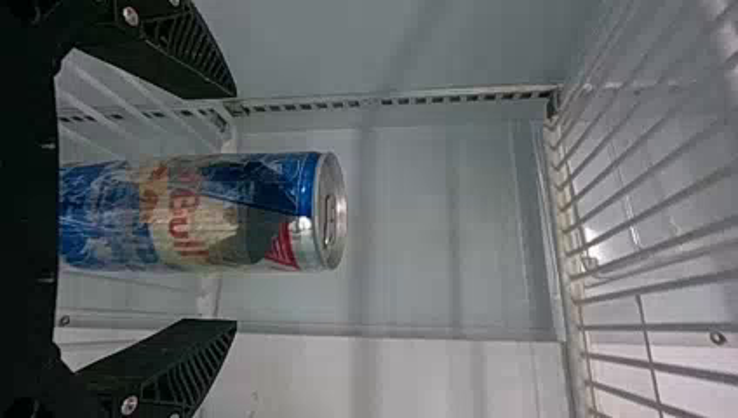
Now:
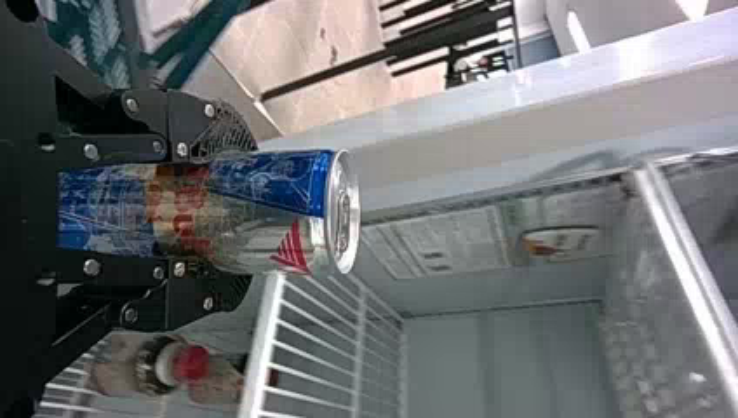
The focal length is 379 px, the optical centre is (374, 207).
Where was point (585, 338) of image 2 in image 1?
[515, 159]
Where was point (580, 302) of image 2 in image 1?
[520, 97]
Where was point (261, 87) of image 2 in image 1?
out of view
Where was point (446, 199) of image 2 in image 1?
out of view
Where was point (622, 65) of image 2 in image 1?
out of view
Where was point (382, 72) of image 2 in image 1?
out of view
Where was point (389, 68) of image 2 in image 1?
out of view
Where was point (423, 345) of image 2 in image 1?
hidden
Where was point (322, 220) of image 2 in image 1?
moved
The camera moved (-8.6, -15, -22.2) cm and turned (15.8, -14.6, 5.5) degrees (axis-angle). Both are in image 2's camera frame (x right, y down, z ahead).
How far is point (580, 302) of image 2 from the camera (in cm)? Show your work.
In image 1: (520, 97)
Lens distortion: small
Corrected for the turn = (520, 97) rotated by (-15.8, 14.6, -5.5) degrees = (627, 178)
Shift in y = 178 - 302 = -124 px
Pixels from centre = 178 - 207 = -29 px
Depth = (focal length * move down - pixels from centre * move ahead) / shift = (379 * (-15) - (-29) * (-22.2)) / (-124) = (-5685 - 643.8) / (-124) = -6328.8 / (-124) = 51.0 cm
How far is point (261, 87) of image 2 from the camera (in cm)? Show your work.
In image 1: out of view, so can't triangulate
Depth: about 128.9 cm
